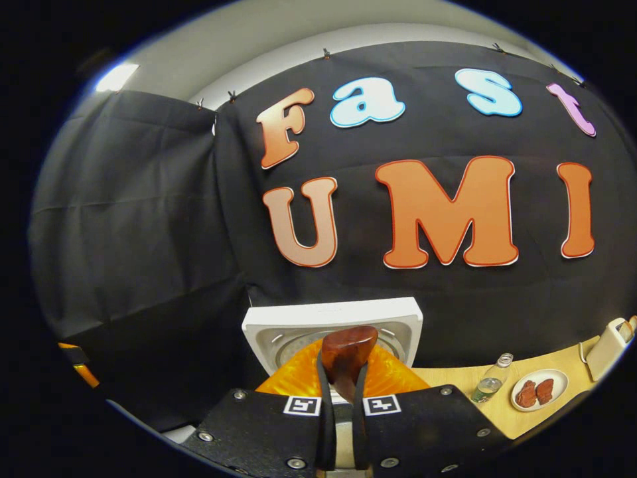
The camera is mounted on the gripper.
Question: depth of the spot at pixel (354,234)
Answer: 23.1in

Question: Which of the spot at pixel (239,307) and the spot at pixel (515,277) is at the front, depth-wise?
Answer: the spot at pixel (515,277)

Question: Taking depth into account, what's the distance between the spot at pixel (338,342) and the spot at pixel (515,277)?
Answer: 22.4in

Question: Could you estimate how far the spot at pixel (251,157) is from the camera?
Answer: 29.9in

